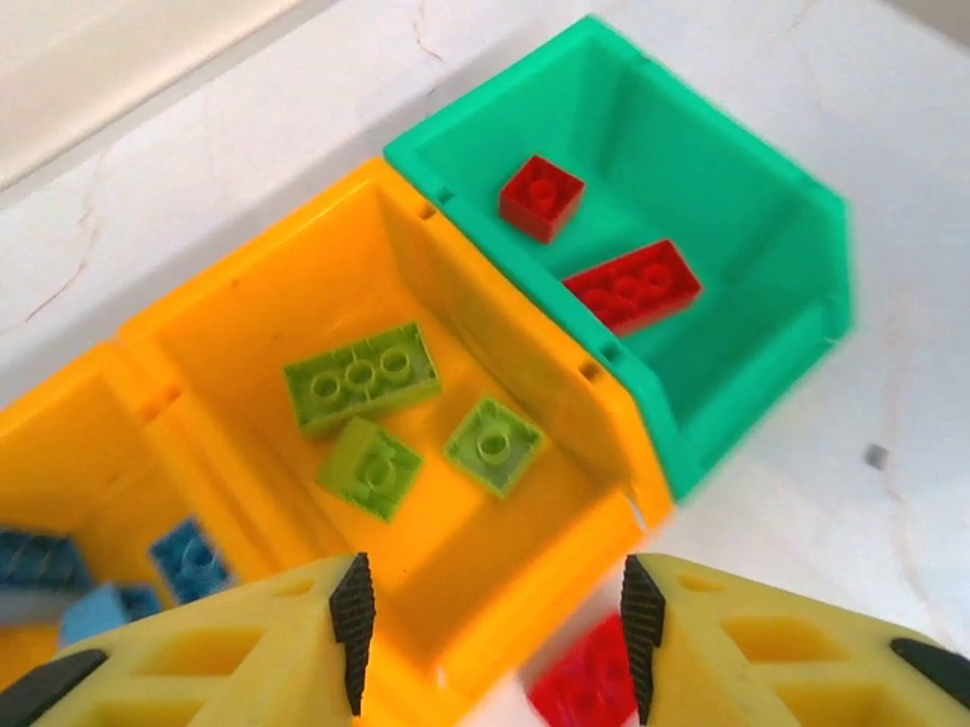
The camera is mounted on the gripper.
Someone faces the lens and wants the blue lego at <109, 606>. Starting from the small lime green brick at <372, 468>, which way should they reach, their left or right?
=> Right
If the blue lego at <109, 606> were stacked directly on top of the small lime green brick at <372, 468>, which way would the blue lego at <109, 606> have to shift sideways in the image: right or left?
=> Right
